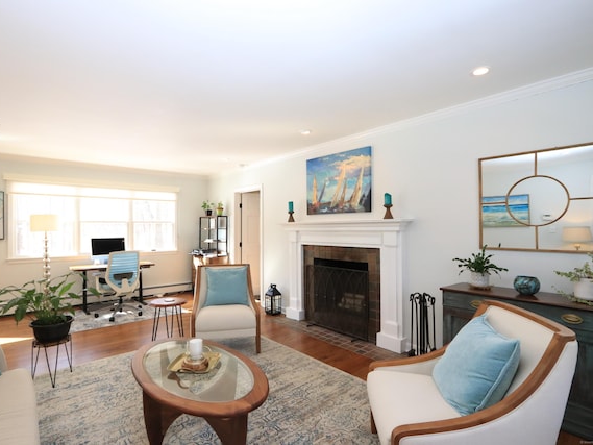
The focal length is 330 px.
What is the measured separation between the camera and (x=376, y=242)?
375cm

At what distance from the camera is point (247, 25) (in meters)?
1.86

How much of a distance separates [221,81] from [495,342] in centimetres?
246

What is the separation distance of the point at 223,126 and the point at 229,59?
147 cm

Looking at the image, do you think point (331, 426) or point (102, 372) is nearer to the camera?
point (331, 426)

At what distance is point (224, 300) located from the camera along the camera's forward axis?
360cm

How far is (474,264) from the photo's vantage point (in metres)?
2.82

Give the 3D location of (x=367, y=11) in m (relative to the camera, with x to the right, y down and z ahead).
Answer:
(0.38, -1.13, 1.77)

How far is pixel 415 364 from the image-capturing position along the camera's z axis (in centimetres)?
203

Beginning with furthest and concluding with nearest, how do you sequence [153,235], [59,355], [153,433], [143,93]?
[153,235], [59,355], [143,93], [153,433]

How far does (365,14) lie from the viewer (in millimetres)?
1788

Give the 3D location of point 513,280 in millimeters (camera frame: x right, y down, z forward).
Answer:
(1826, 493, 2842)

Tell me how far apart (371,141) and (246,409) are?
3.19 m

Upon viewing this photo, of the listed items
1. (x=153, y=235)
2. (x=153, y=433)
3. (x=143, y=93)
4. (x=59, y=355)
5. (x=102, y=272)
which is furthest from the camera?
(x=153, y=235)

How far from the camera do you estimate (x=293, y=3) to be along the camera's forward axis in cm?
168

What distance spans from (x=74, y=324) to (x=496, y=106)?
563cm

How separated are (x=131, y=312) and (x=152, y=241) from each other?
1725mm

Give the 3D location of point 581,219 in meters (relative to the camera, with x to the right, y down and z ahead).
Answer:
(2.11, -0.02, 2.51)

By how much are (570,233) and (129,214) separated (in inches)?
251

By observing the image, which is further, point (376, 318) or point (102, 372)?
point (376, 318)

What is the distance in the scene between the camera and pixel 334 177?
432 cm

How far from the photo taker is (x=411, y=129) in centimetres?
354

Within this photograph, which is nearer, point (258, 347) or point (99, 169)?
point (258, 347)
